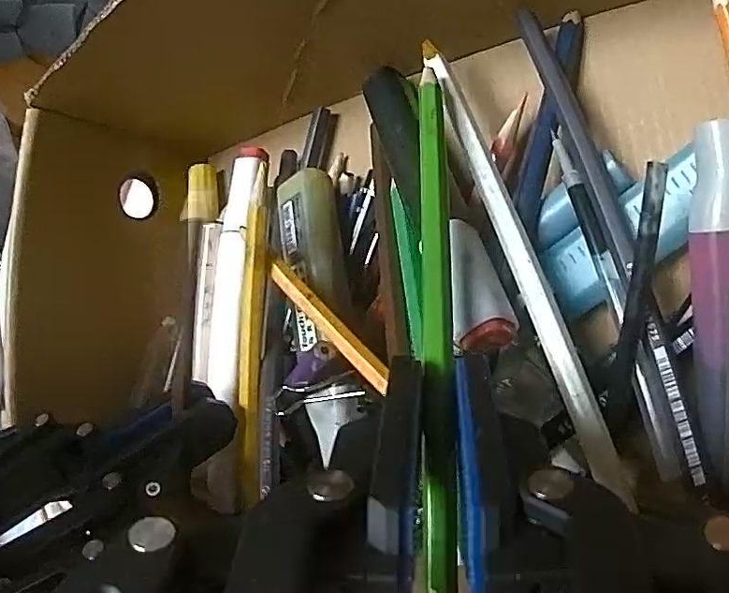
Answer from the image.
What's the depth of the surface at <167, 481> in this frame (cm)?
17.1 centimeters
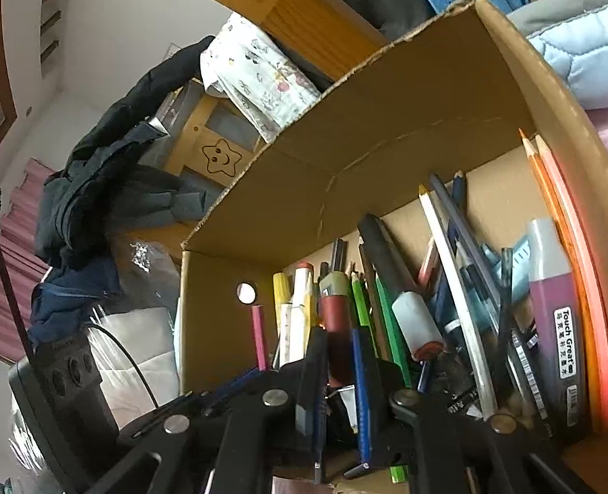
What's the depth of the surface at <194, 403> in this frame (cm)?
18.8 centimeters
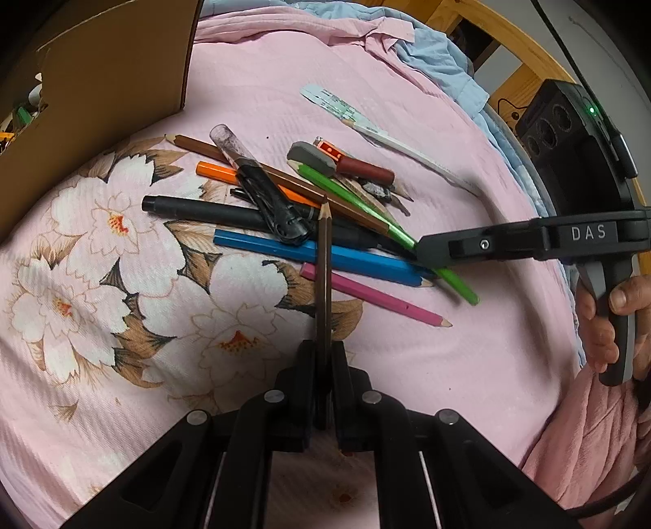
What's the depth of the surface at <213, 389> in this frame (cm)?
9.3 centimeters
